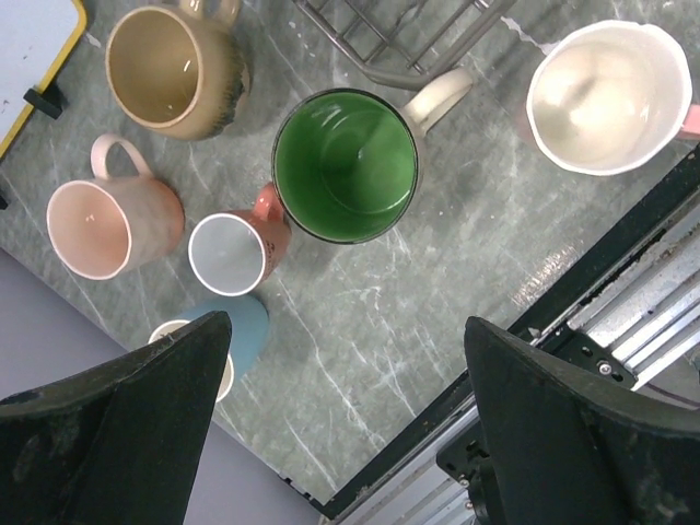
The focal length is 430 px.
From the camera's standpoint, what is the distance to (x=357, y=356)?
444mm

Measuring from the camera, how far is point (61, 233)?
38.7cm

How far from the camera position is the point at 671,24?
31.2cm

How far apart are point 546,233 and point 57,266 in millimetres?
534

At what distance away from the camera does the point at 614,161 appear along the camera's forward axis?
269 millimetres

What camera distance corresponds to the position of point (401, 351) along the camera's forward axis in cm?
43.1

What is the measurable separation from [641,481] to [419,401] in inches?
15.52

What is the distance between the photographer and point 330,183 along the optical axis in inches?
15.34

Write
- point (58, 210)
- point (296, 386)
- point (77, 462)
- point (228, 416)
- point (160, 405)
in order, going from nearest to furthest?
point (77, 462) → point (160, 405) → point (58, 210) → point (296, 386) → point (228, 416)

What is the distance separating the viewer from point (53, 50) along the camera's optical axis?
398 mm

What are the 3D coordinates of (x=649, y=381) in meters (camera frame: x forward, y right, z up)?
(0.380, 0.269, -0.104)

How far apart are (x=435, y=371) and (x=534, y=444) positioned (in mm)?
337

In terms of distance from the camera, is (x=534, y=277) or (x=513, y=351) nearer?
(x=513, y=351)

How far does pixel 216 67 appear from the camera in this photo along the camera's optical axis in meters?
0.319

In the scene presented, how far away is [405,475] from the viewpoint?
0.470 m

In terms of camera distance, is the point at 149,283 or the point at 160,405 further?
the point at 149,283

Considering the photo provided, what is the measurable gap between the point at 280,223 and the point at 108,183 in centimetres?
15.1

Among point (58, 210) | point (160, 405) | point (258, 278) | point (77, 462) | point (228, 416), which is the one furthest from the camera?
point (228, 416)

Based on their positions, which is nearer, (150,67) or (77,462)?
(77,462)

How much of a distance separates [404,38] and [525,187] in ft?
0.529

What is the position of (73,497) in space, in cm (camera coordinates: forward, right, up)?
(7.0, -4.6, -3.8)

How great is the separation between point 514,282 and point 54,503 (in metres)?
0.377

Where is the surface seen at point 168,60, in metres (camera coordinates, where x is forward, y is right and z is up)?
(0.369, -0.156, 0.178)
